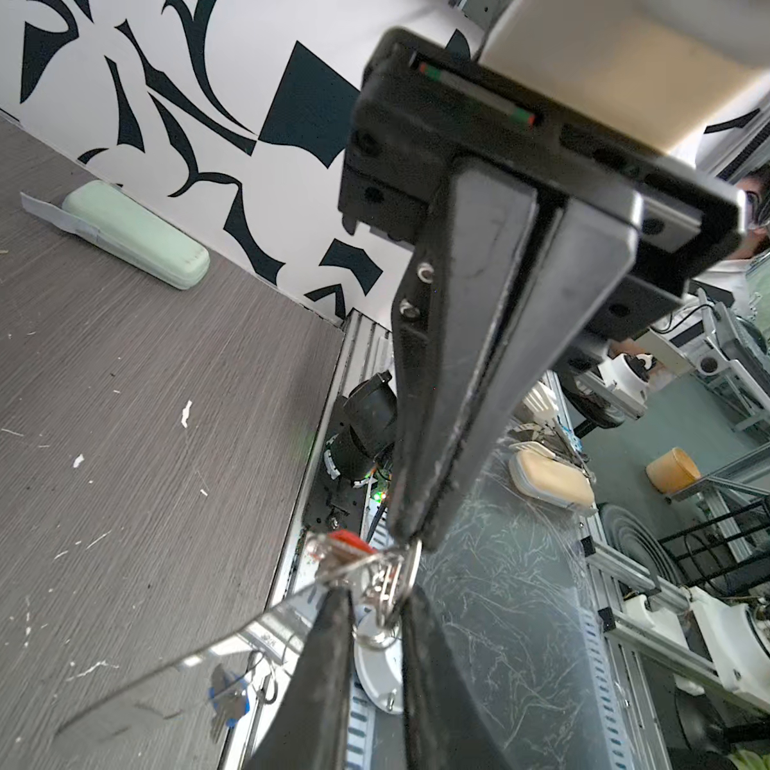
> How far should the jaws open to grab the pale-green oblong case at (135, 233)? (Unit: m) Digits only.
0.072
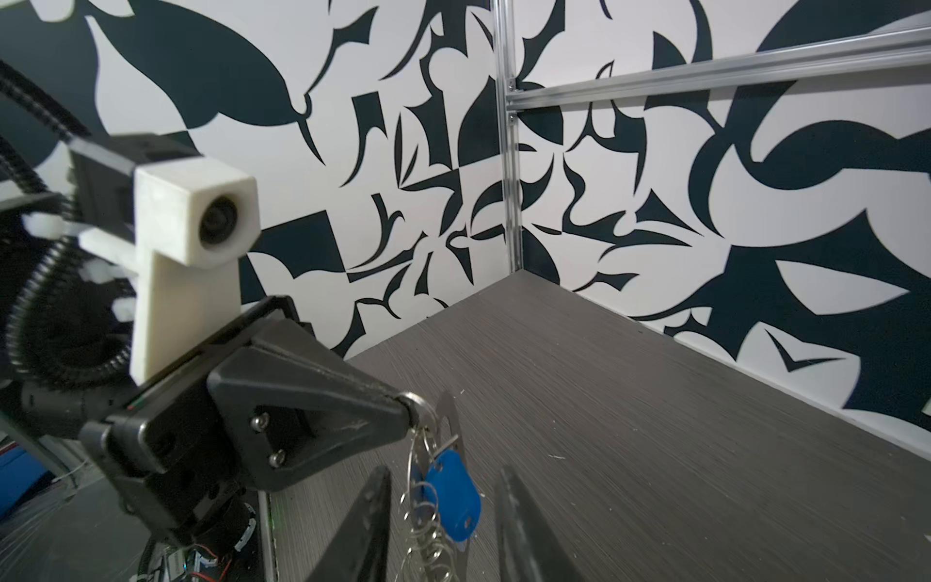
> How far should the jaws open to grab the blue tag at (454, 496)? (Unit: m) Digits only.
0.018
